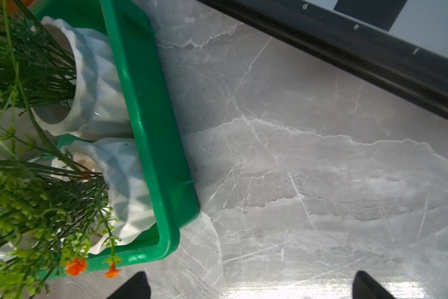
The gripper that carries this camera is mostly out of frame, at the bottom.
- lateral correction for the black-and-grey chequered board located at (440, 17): Right
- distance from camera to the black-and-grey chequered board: 11 cm
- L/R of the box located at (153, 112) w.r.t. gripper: Left
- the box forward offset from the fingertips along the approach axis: 12 cm
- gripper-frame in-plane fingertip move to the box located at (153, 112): Left by 9 cm, then up by 4 cm
